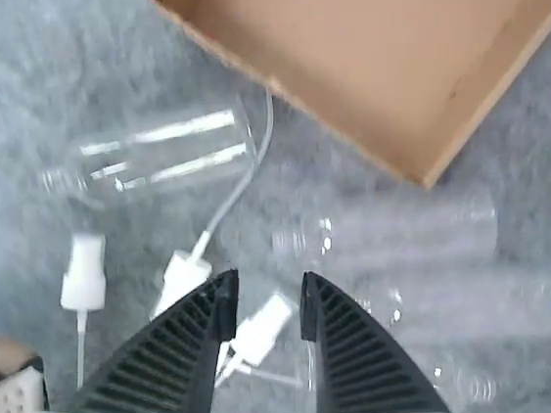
<question>What depth would a depth sensor at the camera report for point <14, 42>?
A. 27 cm B. 56 cm C. 39 cm</question>
<answer>A</answer>
<question>For this photo, is point <521, 55> or point <223, 248> closer to the camera?
A. point <521, 55> B. point <223, 248></question>
<answer>A</answer>
<question>Along the viewing direction, how far away is point <486, 304>?
A. 26 cm B. 13 cm</question>
<answer>A</answer>
<question>distance camera point <517, 336>
A. 6 cm B. 12 cm C. 26 cm D. 3 cm</question>
<answer>C</answer>
<question>What's the camera depth reading for point <415, 35>?
A. 13 cm B. 26 cm C. 18 cm</question>
<answer>B</answer>
<question>What depth would a depth sensor at the camera report for point <429, 242>?
A. 26 cm B. 39 cm C. 17 cm</question>
<answer>A</answer>
